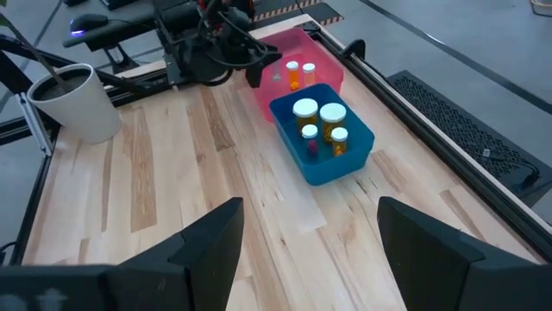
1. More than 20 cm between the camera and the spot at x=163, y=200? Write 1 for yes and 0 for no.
1
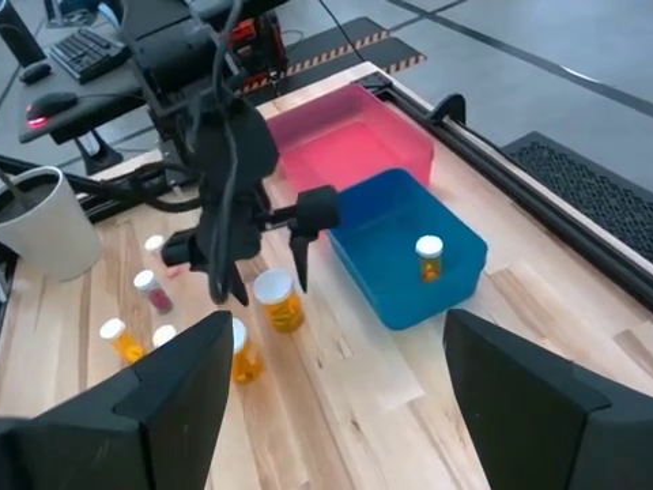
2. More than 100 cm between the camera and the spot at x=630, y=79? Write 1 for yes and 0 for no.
1
